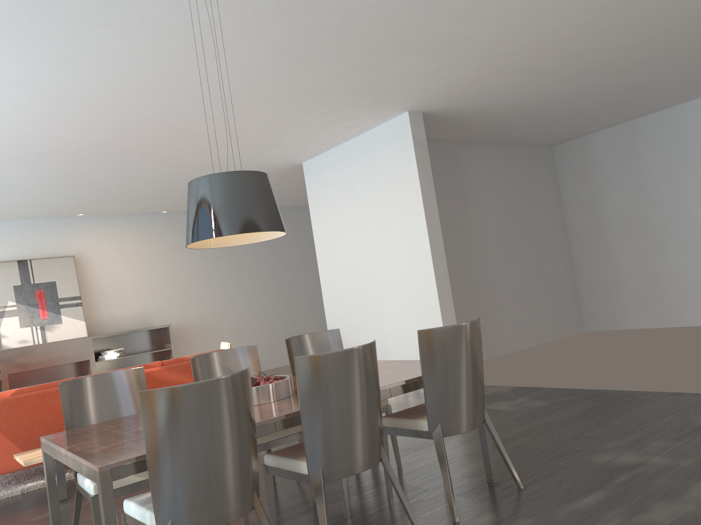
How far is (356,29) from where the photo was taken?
4.52 meters

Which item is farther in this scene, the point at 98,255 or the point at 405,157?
the point at 98,255

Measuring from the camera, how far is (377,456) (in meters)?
2.91

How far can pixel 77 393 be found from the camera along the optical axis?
347cm

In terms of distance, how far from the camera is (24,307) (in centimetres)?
916

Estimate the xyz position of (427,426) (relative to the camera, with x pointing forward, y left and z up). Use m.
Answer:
(3.23, -0.41, -0.90)

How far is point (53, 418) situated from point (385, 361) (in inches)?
117

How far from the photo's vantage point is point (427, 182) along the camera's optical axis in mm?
6877

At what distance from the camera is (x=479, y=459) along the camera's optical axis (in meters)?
4.00

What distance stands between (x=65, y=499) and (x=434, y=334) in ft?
10.7

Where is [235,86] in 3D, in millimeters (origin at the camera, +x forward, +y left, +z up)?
(5290, 999, 1490)

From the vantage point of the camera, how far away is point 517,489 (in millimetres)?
3351

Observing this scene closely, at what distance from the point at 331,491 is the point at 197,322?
7689mm

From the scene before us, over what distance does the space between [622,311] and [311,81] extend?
6630 mm

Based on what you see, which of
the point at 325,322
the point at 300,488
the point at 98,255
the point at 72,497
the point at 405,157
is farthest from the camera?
the point at 325,322

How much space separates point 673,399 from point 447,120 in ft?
13.6

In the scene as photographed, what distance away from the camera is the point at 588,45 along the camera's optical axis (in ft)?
18.4

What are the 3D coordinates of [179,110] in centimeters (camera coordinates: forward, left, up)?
(568, 160, 137)

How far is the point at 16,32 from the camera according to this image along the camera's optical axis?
3.81 m

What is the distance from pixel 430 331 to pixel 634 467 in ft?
4.74

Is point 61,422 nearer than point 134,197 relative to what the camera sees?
Yes

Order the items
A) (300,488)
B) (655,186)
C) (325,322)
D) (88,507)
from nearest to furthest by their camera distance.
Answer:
(300,488)
(88,507)
(655,186)
(325,322)

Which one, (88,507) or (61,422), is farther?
(61,422)
